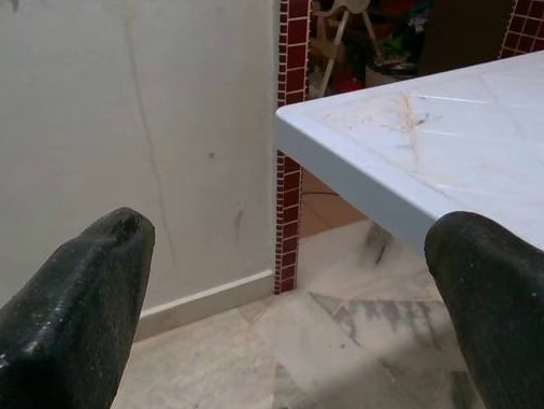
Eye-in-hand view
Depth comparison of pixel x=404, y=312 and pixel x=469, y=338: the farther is pixel x=404, y=312.
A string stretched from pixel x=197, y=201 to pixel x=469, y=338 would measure 38.3 in.
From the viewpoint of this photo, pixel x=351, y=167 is 16.6 in away.
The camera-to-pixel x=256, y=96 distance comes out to 38.5 in.
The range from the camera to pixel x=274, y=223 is 46.0 in.
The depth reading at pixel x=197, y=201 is 40.7 in.
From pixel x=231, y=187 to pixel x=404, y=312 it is 23.8 in.
